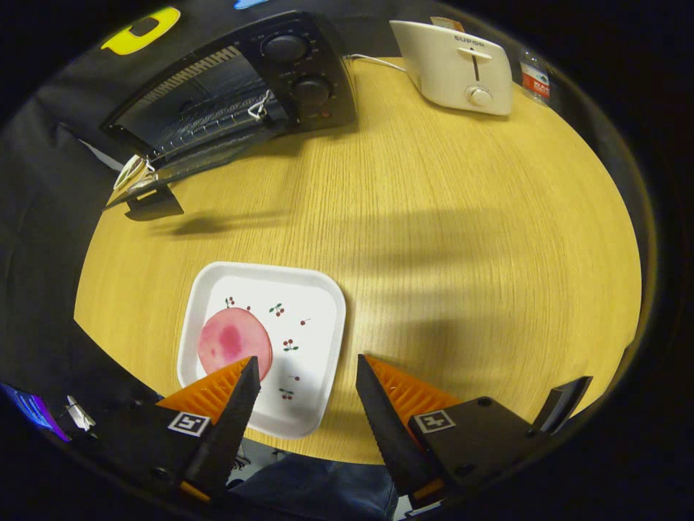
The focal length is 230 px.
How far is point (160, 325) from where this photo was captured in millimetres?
198

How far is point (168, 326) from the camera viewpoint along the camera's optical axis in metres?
0.196

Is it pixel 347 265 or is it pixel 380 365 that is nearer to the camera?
pixel 380 365

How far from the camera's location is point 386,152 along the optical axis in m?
0.207

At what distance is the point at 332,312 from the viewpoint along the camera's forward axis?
16.9cm

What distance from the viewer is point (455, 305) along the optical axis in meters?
0.159

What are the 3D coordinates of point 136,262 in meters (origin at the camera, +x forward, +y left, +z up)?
(0.239, 0.306, -0.001)

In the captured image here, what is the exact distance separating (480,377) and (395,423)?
111 millimetres

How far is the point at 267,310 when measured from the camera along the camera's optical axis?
178 millimetres

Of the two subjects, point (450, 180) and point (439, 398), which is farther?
point (450, 180)

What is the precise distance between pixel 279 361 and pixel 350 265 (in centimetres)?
10.5

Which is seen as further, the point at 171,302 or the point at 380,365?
the point at 171,302

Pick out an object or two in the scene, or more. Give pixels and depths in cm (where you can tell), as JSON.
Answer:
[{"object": "white plate", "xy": [304, 289], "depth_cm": 17.8}, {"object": "ham slice", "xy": [235, 341], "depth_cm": 16.6}, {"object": "wooden table", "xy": [456, 239], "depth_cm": 17.1}, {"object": "toaster oven", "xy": [235, 90]}]

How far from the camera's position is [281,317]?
174mm

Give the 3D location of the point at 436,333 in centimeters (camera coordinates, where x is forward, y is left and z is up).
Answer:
(15.6, -6.8, -6.0)

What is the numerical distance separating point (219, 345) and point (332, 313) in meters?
0.106

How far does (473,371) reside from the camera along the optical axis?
0.457ft
